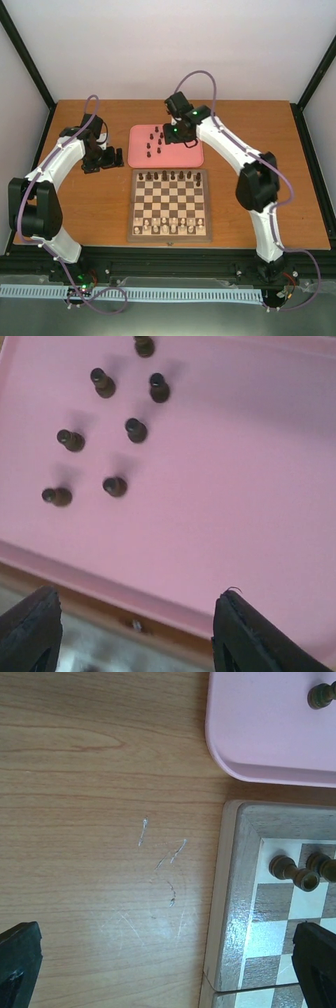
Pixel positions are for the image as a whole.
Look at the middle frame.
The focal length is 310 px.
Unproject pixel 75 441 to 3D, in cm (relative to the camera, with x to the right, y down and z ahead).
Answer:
(-7.1, -4.7, 22.9)

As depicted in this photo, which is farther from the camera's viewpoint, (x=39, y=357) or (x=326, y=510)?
(x=39, y=357)

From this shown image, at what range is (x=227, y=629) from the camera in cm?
8.4

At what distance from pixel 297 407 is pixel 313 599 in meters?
0.135

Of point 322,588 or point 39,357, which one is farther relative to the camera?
point 39,357

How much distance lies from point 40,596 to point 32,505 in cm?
18.3

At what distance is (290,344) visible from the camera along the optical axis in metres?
0.228

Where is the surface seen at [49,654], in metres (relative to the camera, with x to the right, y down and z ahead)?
(-0.032, 0.041, 0.082)

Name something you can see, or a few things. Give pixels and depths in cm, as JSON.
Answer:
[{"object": "tray", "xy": [263, 464], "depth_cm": 23.0}]

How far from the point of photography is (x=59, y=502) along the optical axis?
0.232m

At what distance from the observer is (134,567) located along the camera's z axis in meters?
0.234

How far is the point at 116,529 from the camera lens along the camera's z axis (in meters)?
0.236

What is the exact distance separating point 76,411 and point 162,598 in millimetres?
160

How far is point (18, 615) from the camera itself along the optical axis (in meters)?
0.068

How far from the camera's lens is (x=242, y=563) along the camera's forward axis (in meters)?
0.228

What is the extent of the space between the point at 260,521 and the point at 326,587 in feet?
0.202

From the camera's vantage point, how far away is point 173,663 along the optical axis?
8.20 inches
